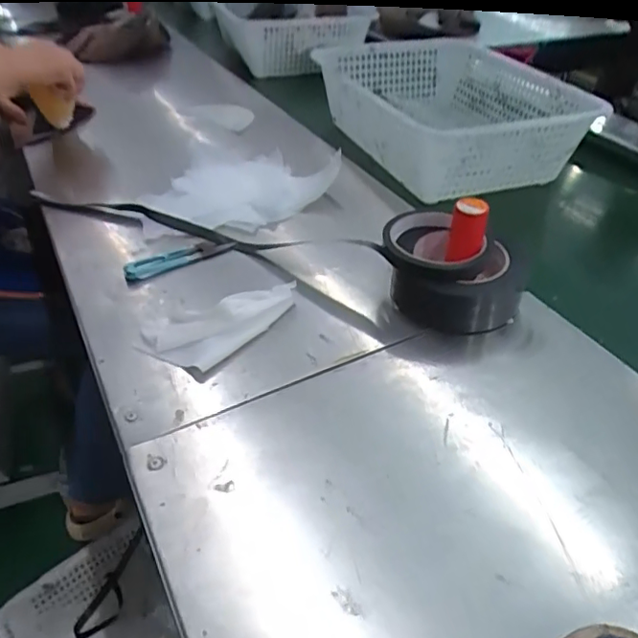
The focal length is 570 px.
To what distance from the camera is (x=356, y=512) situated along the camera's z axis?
384 mm

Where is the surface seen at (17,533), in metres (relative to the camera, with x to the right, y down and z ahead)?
(-0.614, 0.436, 1.159)

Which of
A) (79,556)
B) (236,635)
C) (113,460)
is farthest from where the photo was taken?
(113,460)

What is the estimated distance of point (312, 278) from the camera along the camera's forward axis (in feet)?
1.898

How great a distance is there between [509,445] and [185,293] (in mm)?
322

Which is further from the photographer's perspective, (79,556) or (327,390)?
(79,556)

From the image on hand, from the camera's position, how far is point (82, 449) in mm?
1398

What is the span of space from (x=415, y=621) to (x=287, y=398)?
190mm

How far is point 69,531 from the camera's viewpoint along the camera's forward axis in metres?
1.174

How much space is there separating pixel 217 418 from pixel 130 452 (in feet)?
0.223

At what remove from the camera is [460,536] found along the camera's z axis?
1.195 ft

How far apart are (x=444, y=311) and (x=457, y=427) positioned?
12.2 cm

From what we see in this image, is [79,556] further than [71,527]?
No

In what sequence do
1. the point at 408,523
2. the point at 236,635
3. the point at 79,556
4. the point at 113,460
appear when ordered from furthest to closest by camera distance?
1. the point at 113,460
2. the point at 79,556
3. the point at 408,523
4. the point at 236,635

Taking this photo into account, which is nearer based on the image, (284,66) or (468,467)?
(468,467)

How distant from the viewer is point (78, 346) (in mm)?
913

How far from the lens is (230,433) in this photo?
17.01 inches

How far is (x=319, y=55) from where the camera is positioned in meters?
0.950

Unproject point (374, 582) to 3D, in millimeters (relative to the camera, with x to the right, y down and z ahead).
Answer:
(34, 162, 348)

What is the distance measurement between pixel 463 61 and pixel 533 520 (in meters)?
0.868

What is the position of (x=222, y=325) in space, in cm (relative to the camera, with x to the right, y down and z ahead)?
(-8.5, 0.5, 50.0)

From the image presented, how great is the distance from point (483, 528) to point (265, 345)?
232mm

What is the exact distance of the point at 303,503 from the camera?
1.268 feet
